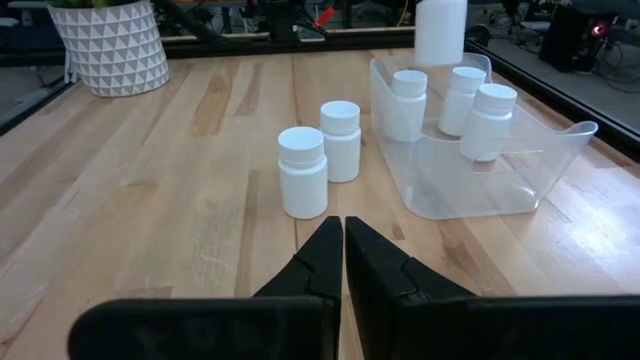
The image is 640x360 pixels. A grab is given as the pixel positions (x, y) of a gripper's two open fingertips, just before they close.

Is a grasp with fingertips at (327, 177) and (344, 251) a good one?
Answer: No

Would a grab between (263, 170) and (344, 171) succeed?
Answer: Yes

